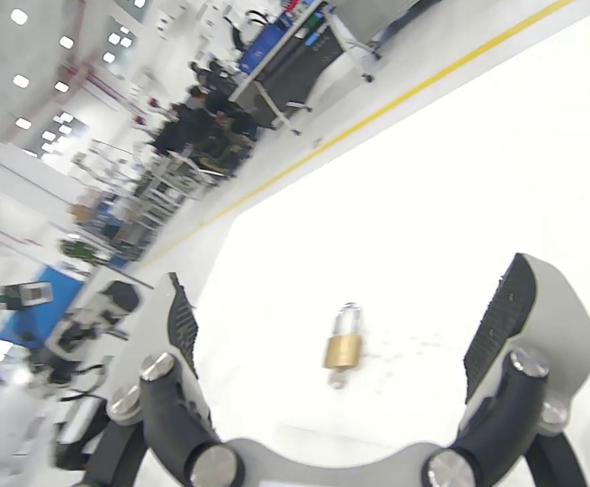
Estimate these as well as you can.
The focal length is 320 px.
is the camera less than 40 cm away from point 576,256 -> Yes.
is the camera less than 100 cm away from point 365,78 -> No.
is the camera less than 48 cm away from point 405,386 -> Yes.
is the camera less than 300 cm away from point 527,18 -> Yes.
is the camera less than 600 cm away from point 368,64 -> Yes.
